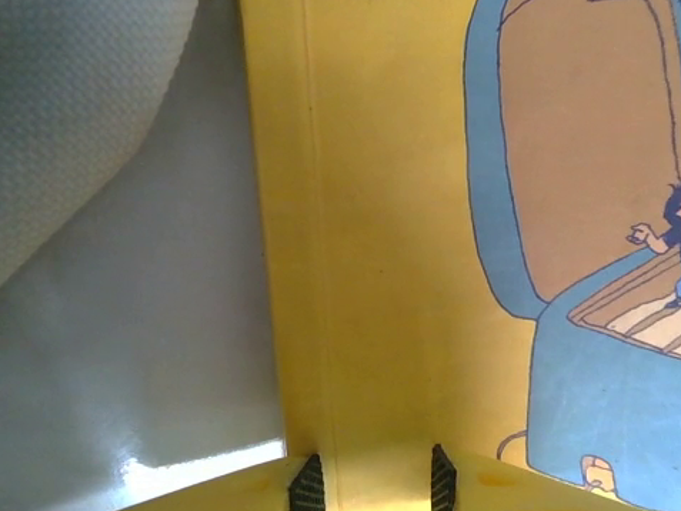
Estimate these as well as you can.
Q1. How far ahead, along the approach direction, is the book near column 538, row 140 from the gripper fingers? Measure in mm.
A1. Approximately 14 mm

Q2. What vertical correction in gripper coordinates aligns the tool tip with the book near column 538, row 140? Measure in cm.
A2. 5.3 cm up

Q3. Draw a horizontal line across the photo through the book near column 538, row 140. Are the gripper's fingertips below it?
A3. Yes

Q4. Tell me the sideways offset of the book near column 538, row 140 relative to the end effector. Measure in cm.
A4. 2.4 cm right

